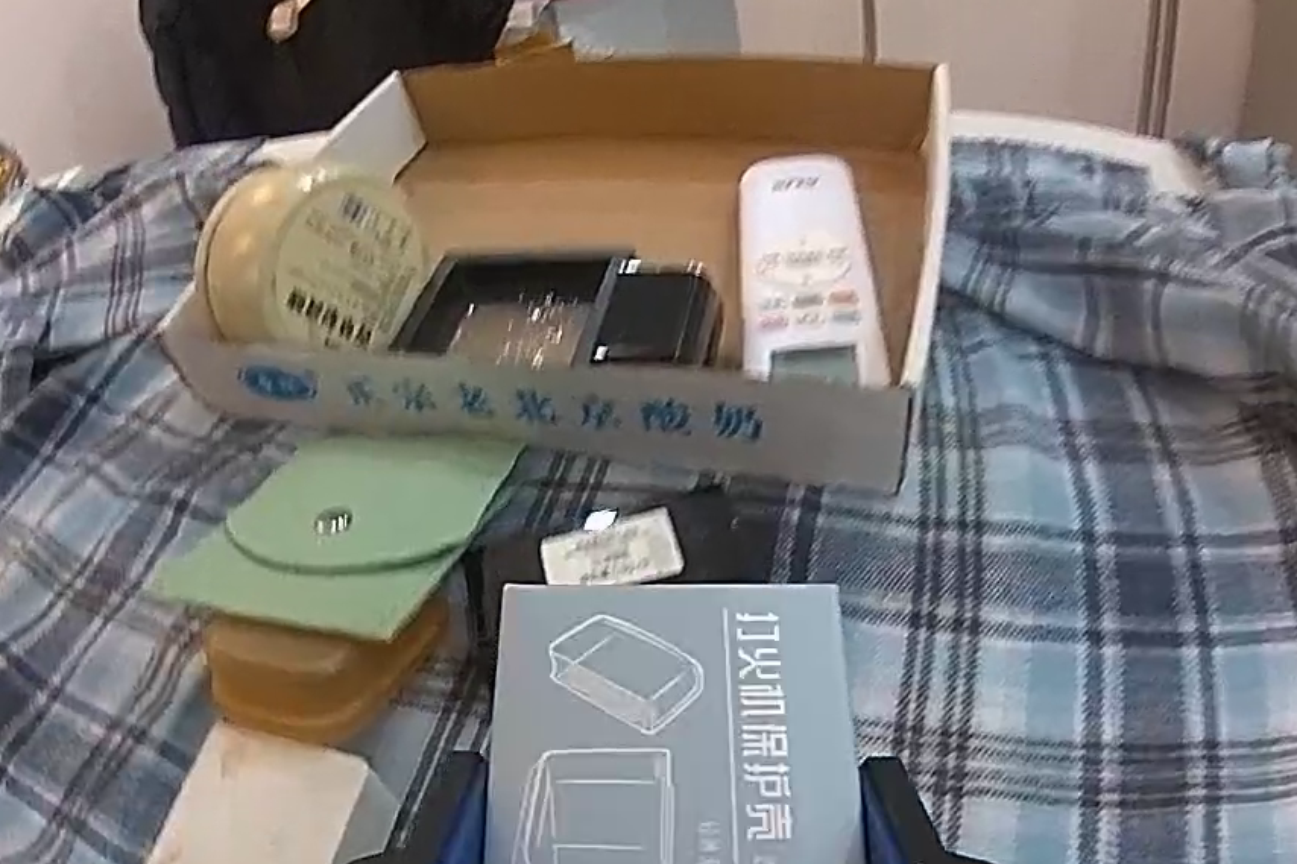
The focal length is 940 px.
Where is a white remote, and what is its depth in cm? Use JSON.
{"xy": [810, 269], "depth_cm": 27.8}
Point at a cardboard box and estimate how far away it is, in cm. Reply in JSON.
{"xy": [545, 418], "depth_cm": 25.3}
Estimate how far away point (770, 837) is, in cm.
10.7
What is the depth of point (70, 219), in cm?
42.8
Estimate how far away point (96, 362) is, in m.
0.323
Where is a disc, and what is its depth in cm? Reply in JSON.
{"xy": [345, 524], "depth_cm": 22.4}
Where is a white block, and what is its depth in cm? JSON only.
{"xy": [255, 843], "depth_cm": 17.5}
